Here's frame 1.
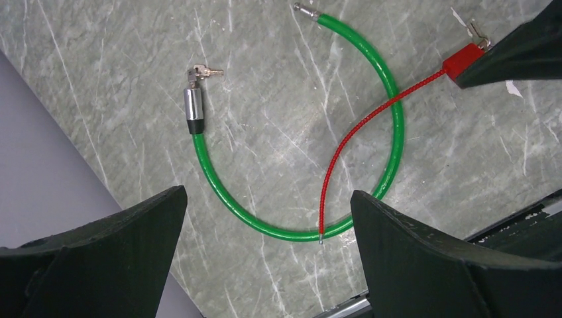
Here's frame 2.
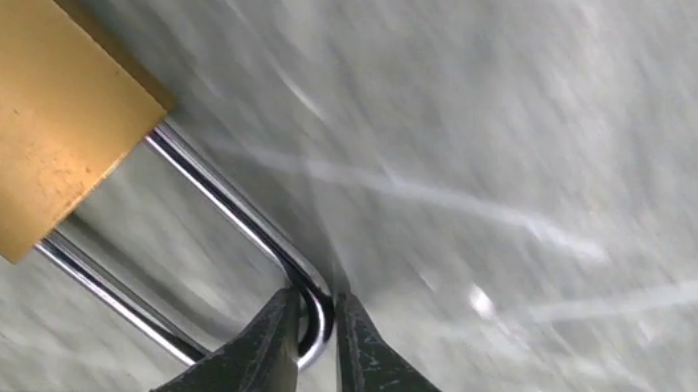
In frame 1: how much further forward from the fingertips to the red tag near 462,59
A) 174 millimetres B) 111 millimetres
A) 174 millimetres
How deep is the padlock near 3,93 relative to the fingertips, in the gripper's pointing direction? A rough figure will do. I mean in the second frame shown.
7 millimetres
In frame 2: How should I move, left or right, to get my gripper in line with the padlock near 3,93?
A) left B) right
A) left
